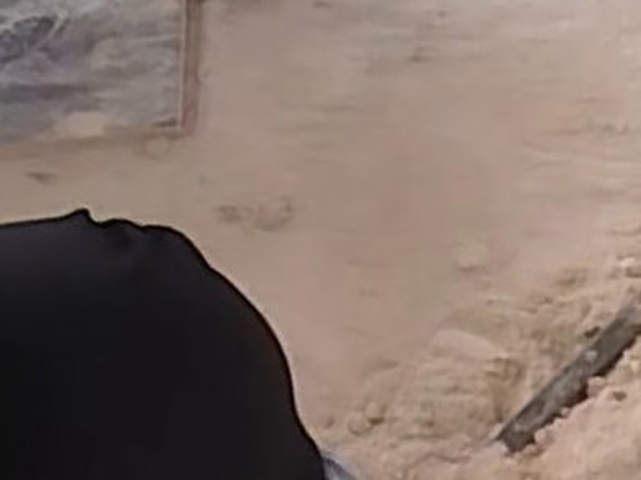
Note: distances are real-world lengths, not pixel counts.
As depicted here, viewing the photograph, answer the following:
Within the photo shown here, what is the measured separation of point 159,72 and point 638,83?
41.4cm

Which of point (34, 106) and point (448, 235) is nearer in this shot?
point (448, 235)

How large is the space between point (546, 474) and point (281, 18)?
527 millimetres

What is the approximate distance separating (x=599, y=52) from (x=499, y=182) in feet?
0.61

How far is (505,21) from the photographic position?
1064 millimetres

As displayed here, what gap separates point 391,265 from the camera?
35.40 inches

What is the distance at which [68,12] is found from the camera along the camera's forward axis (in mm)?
1083

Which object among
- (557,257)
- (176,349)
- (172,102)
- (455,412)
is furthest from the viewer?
(172,102)

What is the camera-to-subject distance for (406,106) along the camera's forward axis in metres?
1.00

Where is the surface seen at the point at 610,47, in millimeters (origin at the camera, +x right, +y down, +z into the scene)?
(262, -173, 1034)

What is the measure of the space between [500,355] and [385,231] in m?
0.16

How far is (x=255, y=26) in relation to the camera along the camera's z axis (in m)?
1.08

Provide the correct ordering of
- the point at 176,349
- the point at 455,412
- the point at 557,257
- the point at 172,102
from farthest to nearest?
1. the point at 172,102
2. the point at 557,257
3. the point at 455,412
4. the point at 176,349

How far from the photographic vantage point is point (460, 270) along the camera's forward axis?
877 millimetres

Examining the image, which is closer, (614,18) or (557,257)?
(557,257)

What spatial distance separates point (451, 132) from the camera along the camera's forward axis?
97.8 cm

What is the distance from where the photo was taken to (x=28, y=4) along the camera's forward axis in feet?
3.62

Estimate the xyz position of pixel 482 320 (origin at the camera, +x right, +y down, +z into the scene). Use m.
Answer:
(0.114, 0.056, 0.823)

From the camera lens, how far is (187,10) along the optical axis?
109.9cm

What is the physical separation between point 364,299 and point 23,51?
40.8cm

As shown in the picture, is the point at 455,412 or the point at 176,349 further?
the point at 455,412

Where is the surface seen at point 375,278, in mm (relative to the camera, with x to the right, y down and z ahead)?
(42, 29, 895)

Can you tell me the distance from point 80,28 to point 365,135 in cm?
28.6
